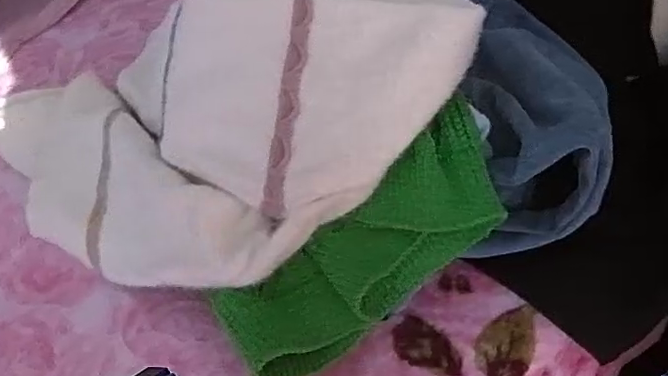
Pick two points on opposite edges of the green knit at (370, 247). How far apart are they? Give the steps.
Real size: about 23.8 cm
Edge pixels: (240, 352), (484, 156)
Size in pixels = sqrt((484 - 240)^2 + (352 - 156)^2) = 313 px
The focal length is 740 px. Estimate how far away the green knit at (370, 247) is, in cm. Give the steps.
Distance from the camera = focal length * real size / size in pixels = 740 * 23.8 / 313 = 56.3 cm
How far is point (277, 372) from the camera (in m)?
0.567
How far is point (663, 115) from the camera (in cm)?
65.5
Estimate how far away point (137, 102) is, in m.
0.699
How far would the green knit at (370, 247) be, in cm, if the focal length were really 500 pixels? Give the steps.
Distance from the camera = focal length * real size / size in pixels = 500 * 23.8 / 313 = 38.0 cm
